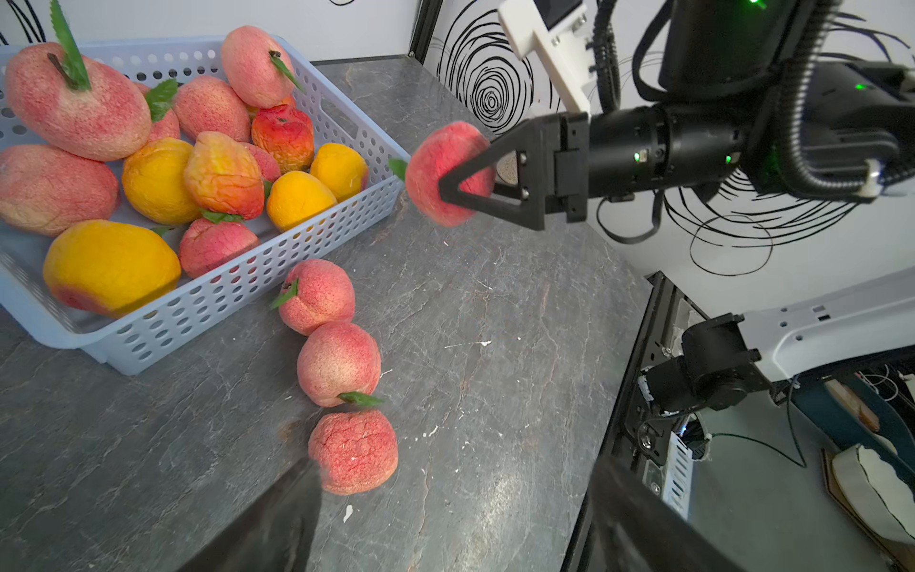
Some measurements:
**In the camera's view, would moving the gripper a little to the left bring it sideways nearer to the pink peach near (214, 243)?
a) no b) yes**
b

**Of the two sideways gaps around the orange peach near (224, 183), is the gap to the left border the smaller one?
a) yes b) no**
a

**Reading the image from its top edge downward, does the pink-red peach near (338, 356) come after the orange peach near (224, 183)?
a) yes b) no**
a

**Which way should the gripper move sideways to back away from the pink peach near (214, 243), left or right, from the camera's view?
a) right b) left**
a

